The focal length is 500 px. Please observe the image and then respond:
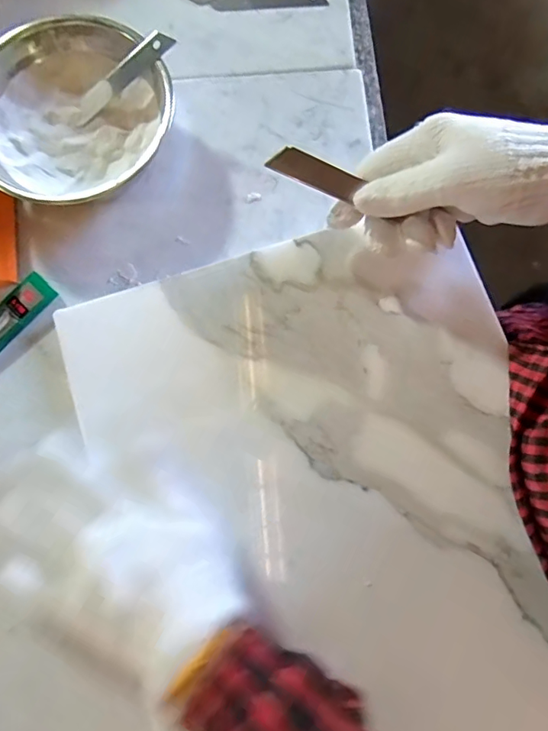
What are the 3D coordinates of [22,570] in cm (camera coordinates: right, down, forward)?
(-16.0, 13.0, 32.1)

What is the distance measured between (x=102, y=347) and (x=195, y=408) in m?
0.080

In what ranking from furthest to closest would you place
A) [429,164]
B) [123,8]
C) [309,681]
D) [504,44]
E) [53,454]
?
[504,44]
[123,8]
[53,454]
[429,164]
[309,681]

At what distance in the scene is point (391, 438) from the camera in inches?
13.60

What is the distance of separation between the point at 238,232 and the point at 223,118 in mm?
103

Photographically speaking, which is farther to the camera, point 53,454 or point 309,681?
point 53,454

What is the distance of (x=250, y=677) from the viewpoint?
249mm

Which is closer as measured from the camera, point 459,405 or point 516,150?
point 516,150

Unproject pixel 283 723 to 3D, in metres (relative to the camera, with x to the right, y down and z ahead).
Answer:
(0.004, 0.161, 0.235)

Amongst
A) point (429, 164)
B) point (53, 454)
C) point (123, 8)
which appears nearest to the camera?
point (429, 164)

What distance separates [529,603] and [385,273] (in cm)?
23.6

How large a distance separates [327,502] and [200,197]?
24.6 centimetres

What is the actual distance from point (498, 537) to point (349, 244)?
0.223 m

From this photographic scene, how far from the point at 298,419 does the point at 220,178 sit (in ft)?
0.652

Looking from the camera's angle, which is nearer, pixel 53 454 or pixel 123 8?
pixel 53 454

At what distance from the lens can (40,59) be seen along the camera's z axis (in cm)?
36.4

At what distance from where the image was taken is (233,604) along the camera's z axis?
0.911 ft

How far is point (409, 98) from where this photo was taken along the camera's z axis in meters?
1.389

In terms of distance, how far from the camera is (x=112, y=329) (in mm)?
353

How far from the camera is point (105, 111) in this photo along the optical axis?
370mm

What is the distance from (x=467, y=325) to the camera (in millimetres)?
356

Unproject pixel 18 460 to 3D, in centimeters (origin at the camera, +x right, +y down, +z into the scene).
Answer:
(-17.5, 6.5, 34.1)

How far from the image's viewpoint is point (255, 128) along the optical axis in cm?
39.4
